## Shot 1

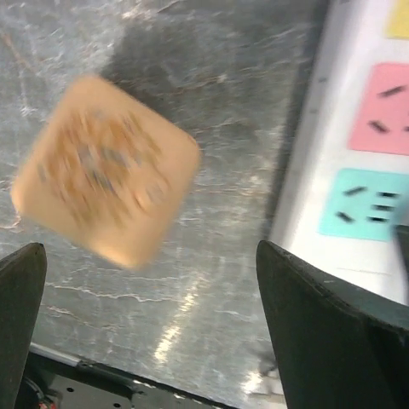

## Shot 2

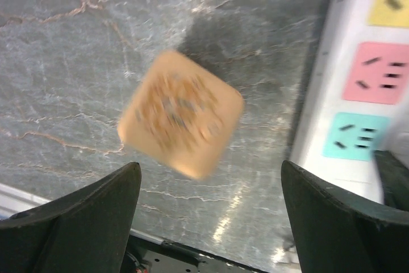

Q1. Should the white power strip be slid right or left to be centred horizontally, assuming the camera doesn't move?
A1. left

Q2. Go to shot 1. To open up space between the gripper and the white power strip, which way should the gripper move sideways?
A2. left

